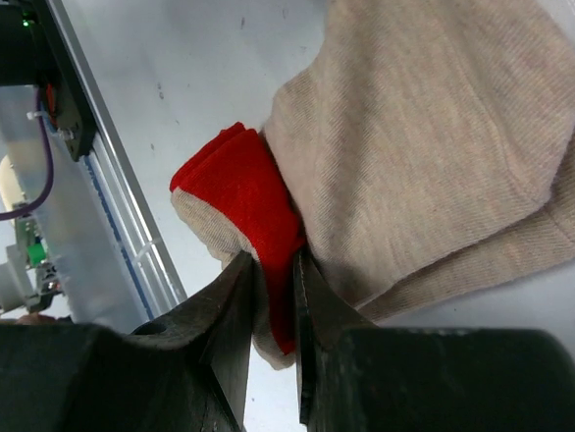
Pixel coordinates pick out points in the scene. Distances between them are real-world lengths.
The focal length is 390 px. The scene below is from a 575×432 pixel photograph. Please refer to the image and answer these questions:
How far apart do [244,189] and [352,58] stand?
0.191 feet

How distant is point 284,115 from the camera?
12.8cm

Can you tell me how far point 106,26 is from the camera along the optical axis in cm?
23.9

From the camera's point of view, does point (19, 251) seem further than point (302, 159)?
Yes

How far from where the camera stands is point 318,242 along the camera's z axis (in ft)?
0.402

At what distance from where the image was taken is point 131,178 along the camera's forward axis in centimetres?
28.0

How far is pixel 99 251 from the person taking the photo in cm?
39.4

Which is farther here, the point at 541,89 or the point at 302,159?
the point at 302,159

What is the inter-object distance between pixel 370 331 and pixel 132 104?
24.6 centimetres

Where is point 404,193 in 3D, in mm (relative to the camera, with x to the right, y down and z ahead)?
(31, -6, 102)

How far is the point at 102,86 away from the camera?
273mm

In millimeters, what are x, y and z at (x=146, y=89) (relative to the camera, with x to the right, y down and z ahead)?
(-81, -73, 221)

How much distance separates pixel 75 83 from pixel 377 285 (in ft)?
0.962

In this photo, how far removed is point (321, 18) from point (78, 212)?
38.9 centimetres

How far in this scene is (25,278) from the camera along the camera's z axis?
81.5cm

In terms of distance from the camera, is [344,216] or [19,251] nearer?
[344,216]

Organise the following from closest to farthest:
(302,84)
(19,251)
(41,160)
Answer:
(302,84)
(41,160)
(19,251)

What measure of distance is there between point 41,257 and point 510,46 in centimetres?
82.6

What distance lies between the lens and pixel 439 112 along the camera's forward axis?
0.297 feet

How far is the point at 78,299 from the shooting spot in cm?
57.5

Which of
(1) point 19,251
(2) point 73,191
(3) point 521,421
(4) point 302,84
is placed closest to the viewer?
(3) point 521,421

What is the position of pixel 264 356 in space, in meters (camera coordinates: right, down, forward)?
(-0.009, 0.052, 0.143)

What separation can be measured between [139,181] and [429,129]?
22.4 cm
